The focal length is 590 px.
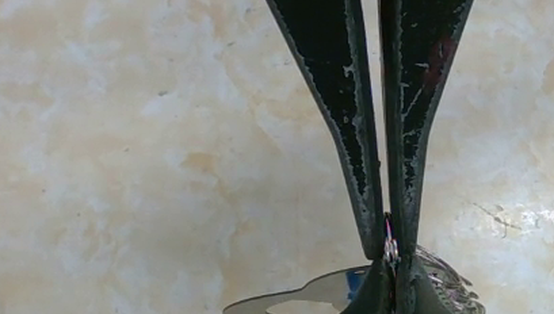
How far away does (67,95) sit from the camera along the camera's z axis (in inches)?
16.61

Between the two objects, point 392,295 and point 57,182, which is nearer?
point 392,295

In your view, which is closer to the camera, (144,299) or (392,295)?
(392,295)

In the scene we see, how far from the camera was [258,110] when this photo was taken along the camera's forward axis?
1.293 feet

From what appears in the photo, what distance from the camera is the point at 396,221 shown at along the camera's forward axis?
138 millimetres

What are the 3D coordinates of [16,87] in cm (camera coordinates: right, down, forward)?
(-16.7, -4.5, 43.1)

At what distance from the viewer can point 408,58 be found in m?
0.11

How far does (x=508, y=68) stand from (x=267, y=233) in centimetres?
19.3

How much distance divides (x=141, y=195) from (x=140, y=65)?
0.310ft

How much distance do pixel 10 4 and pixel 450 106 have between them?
31.7cm

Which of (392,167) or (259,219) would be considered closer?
(392,167)

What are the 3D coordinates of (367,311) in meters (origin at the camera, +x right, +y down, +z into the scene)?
(0.016, 0.028, 0.103)

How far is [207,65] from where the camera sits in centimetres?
41.5

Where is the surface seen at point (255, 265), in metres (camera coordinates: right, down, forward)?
(-0.011, 0.064, 0.350)

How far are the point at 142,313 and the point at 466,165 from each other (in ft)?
0.69

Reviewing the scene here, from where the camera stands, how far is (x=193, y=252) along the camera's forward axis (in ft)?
1.18

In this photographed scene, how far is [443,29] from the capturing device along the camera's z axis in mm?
107

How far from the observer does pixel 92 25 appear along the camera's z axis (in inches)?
17.48

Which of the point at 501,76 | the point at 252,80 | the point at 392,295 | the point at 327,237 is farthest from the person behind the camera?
the point at 252,80

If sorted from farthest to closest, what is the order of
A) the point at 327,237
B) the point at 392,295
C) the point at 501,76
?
the point at 501,76 → the point at 327,237 → the point at 392,295

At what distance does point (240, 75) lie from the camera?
0.41m

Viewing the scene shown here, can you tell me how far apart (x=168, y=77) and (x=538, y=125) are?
0.807 feet

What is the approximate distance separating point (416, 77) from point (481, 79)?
0.29 metres
